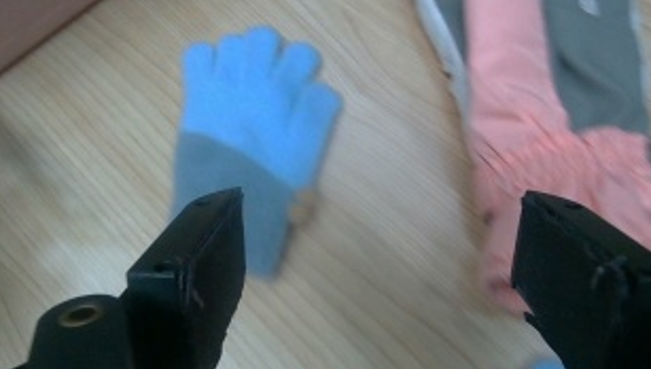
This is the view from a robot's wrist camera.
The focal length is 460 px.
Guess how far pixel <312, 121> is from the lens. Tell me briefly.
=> Pixel <312, 121> sits about 0.23 m away.
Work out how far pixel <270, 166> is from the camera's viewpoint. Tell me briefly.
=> Approximately 0.22 m.
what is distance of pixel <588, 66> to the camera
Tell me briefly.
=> Approximately 0.20 m.
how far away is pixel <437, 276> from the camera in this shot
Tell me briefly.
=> It's 0.21 m away.
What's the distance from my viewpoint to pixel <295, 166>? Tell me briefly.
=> 0.23 m.
